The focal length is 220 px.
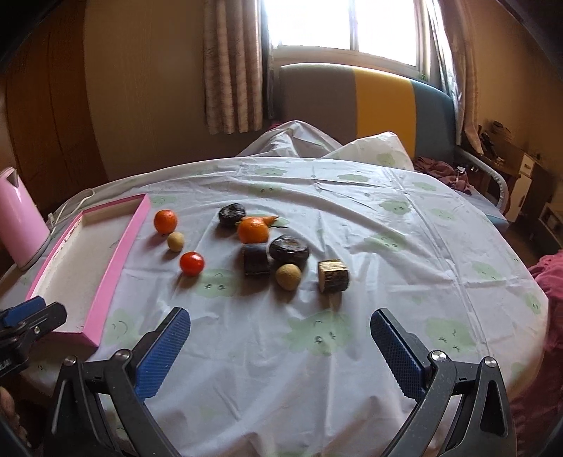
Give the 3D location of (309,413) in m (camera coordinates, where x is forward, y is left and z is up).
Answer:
(0.126, -0.022, -0.127)

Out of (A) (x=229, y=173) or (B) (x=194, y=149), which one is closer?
(A) (x=229, y=173)

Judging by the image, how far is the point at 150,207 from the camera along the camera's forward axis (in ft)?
1.20

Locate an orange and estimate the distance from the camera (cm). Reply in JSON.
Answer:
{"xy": [165, 221], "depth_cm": 29.1}

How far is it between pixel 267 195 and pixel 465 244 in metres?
0.36

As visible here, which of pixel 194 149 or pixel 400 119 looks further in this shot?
pixel 194 149

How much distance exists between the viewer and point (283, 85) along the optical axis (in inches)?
34.44

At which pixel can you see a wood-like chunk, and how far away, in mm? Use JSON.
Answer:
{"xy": [333, 275], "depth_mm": 200}

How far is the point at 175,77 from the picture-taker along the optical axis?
914mm

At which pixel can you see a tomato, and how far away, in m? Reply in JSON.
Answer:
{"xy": [192, 263], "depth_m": 0.232}

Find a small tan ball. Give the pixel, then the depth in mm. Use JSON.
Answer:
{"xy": [175, 241], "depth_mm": 266}

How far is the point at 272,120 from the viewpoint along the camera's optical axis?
108.0 cm

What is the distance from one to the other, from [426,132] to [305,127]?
2.669 feet

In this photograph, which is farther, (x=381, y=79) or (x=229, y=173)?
(x=381, y=79)

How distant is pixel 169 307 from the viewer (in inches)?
8.03

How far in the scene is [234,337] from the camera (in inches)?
7.12

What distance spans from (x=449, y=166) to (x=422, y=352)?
1.34 meters

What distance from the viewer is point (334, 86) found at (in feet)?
2.79

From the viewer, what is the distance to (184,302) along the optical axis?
0.21 m

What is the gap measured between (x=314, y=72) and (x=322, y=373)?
119.0 cm

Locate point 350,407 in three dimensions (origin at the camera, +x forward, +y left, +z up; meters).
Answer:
(0.126, -0.054, -0.125)
